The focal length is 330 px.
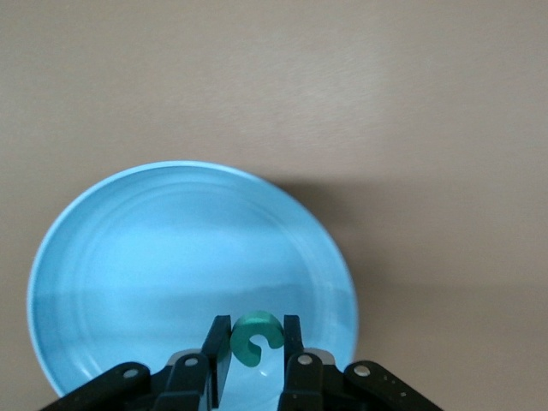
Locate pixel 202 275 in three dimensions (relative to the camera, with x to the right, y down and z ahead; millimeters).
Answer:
(-48, 42, 213)

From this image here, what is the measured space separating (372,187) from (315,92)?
0.067 metres

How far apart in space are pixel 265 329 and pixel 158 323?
100 mm

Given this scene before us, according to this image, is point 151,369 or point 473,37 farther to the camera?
point 151,369

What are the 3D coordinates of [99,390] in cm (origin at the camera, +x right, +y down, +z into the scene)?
(-5.3, 5.5, 9.9)

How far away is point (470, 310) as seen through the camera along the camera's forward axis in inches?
8.60

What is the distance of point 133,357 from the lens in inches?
8.78

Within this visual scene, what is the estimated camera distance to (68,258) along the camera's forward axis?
20.2 centimetres

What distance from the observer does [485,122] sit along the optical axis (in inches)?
7.74

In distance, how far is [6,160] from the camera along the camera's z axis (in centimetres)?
20.8

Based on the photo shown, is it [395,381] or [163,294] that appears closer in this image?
[395,381]

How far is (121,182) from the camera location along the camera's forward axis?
187mm

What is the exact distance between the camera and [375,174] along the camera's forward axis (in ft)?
0.668

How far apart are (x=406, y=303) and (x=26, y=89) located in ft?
0.900

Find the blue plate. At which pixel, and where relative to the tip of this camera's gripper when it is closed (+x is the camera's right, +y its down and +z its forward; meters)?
(128, 257), offset (-0.085, -0.032, 0.047)

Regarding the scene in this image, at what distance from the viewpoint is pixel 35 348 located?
200mm

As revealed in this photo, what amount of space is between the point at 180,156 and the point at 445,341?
213 mm

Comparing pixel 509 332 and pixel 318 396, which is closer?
pixel 318 396
